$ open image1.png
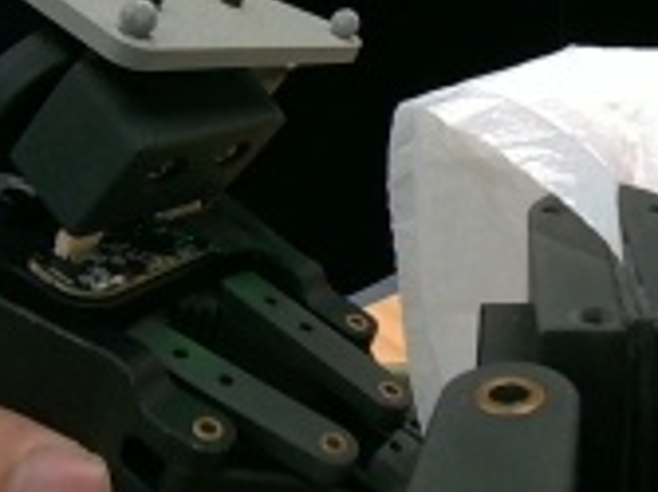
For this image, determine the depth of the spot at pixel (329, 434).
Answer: ~0.162 m.
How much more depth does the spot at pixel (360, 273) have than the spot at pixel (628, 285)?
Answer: ~1.592 m.
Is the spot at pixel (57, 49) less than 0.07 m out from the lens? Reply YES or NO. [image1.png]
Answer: NO.
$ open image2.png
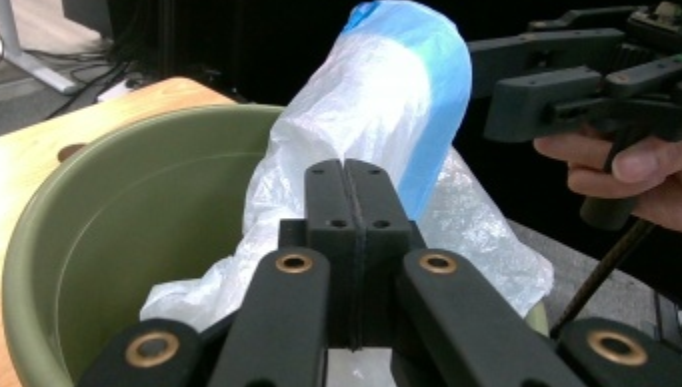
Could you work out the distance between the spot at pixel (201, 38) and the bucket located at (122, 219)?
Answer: ~1.605 m.
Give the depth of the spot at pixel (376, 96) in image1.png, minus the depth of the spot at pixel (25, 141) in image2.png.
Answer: 1.075 m.
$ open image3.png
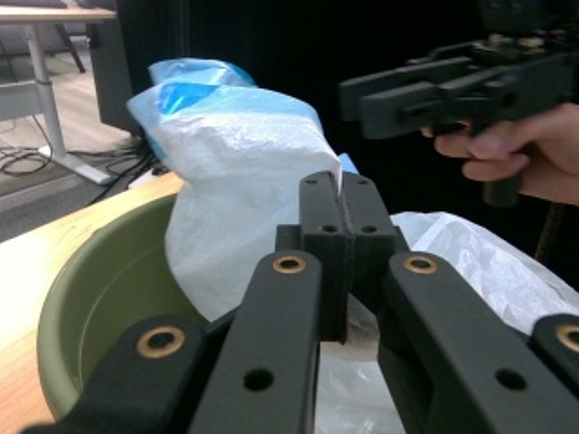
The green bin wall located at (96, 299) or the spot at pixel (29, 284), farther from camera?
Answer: The spot at pixel (29, 284).
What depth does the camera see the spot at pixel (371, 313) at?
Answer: ~0.093 m.
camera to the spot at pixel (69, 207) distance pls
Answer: ~1.710 m.
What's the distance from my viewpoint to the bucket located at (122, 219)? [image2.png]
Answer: ~0.219 m.
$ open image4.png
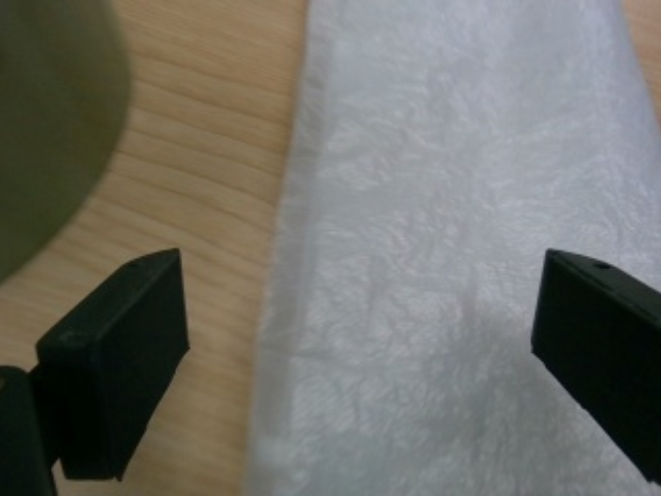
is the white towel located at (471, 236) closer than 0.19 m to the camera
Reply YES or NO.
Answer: YES.
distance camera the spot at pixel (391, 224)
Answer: ~0.125 m.
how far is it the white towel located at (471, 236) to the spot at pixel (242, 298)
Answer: ~0.065 m.
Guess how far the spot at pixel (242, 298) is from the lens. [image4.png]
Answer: ~0.120 m.
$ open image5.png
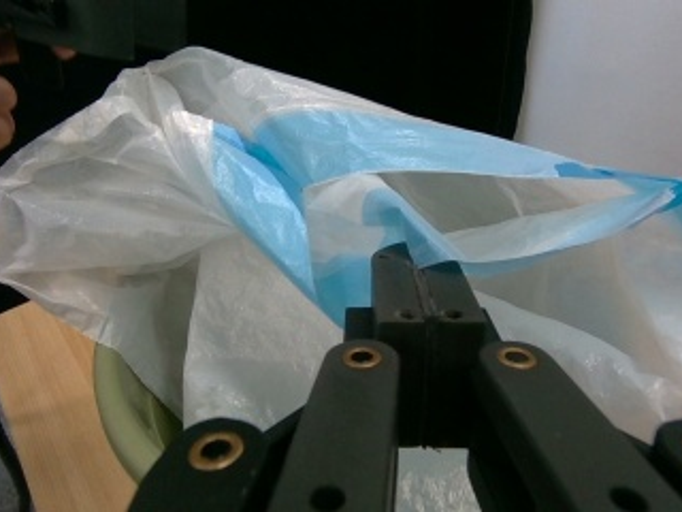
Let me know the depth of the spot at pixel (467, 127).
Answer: ~1.593 m.
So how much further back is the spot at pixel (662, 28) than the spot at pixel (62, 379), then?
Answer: ~0.991 m.
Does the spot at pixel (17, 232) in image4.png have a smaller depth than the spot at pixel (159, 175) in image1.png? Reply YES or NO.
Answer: YES.
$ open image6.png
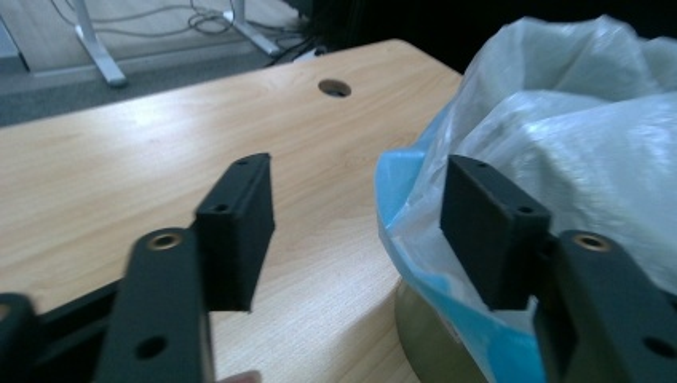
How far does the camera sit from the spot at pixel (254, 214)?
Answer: ~0.091 m.
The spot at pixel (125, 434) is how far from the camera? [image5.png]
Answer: ~0.149 m.
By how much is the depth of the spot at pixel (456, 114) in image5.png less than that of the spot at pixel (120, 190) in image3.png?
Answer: 0.257 m.
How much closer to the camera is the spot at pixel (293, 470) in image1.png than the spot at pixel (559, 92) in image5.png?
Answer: 1.612 m.
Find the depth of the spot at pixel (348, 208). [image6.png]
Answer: ~0.346 m.
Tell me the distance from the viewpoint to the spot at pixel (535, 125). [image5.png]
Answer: ~1.906 m.
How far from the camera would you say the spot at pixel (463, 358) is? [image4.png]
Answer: ~0.112 m.
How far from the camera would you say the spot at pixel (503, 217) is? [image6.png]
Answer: ~0.077 m.
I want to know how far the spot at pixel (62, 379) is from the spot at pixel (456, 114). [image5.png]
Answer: ~1.472 m.
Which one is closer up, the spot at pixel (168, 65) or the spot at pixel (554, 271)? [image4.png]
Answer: The spot at pixel (554, 271).
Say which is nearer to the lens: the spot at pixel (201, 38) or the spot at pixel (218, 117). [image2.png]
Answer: The spot at pixel (218, 117).
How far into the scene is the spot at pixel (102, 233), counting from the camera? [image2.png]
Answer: ~0.205 m.
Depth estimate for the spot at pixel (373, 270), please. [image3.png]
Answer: ~0.089 m.
